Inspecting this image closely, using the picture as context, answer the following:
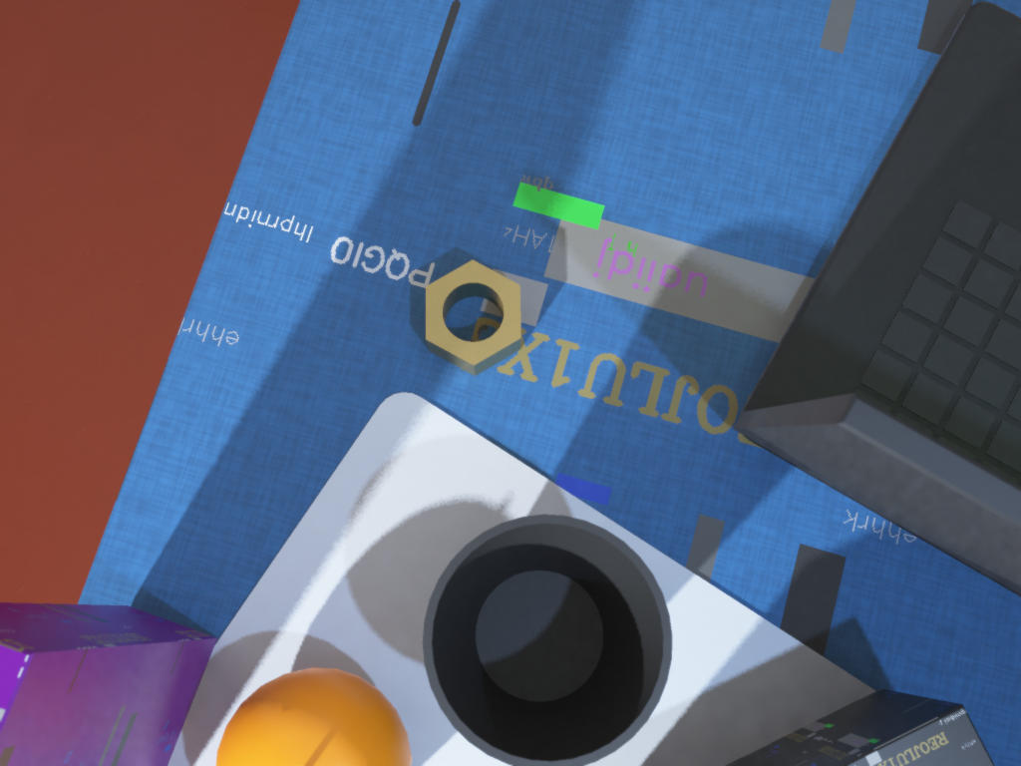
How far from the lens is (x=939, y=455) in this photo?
241mm

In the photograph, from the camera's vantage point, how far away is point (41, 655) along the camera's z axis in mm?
270

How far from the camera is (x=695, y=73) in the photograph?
48.9cm

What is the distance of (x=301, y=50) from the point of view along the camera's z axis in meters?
0.490

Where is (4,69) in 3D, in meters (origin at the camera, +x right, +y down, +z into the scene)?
(-0.616, -0.382, 1.336)

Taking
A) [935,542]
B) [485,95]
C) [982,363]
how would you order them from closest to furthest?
1. [935,542]
2. [982,363]
3. [485,95]

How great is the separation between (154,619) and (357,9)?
0.278m

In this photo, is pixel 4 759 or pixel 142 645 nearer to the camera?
pixel 4 759

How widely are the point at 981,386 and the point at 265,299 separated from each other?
0.299 m

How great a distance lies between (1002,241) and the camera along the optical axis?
18.12 inches

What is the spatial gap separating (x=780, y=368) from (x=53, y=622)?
0.286 meters

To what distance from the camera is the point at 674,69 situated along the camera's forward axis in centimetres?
49.0

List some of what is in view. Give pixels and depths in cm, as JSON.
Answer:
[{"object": "cup", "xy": [547, 641], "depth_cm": 43.3}]

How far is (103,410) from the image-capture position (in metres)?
1.250

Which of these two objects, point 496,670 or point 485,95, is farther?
point 485,95

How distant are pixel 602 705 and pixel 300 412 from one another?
0.172 meters

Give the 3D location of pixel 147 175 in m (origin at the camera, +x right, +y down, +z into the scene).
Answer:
(-0.433, -0.248, 1.309)

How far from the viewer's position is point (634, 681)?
37.4 centimetres
